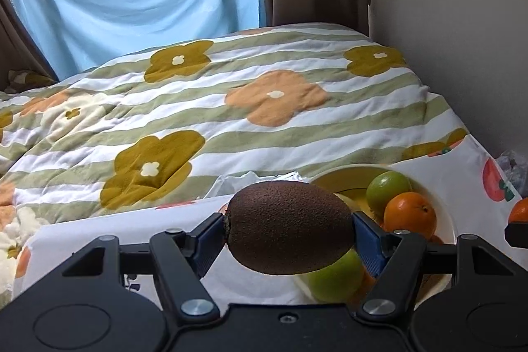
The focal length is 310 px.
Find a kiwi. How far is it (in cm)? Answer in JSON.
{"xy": [280, 226], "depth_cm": 12.8}
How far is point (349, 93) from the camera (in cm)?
89.3
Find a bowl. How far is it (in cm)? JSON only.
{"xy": [350, 180], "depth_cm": 38.3}
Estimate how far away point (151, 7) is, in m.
1.296
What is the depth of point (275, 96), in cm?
88.3
